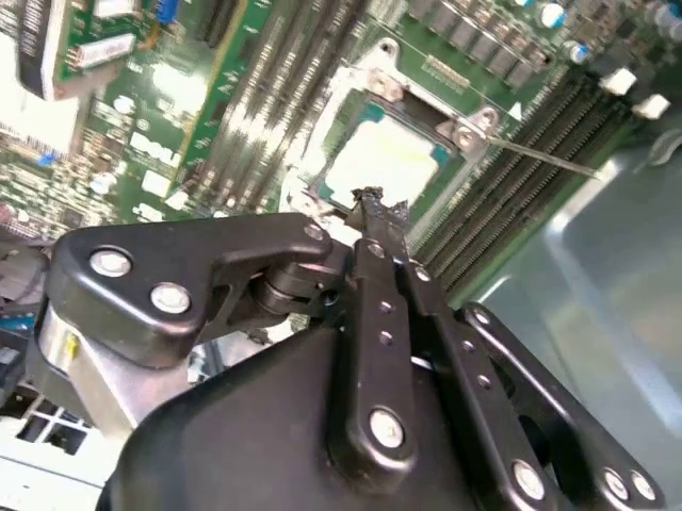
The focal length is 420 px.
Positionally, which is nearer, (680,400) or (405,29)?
(680,400)

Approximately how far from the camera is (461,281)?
245mm

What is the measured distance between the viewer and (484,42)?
172mm

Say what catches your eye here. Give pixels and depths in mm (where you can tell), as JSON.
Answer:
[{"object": "thin locking lever rod", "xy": [544, 159]}, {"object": "cpu", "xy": [386, 159], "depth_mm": 199}]

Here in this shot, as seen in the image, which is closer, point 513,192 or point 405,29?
point 405,29

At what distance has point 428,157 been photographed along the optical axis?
0.199 meters

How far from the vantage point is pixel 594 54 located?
175 millimetres

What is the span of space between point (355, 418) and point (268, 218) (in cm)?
6.1

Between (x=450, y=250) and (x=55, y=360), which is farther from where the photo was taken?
(x=450, y=250)

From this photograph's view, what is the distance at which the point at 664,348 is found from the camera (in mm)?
143

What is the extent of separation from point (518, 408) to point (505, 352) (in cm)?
1.4

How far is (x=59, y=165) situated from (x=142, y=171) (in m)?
0.044

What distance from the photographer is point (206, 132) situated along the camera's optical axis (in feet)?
0.608

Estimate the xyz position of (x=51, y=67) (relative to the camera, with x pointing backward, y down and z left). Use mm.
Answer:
(-124, -55, 85)

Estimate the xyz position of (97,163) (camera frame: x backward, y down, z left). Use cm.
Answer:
(-21.2, -4.6, 12.2)

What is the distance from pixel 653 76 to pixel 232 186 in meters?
0.197

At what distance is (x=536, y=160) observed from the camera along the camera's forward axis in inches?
8.01

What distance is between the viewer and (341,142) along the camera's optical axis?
0.659 ft
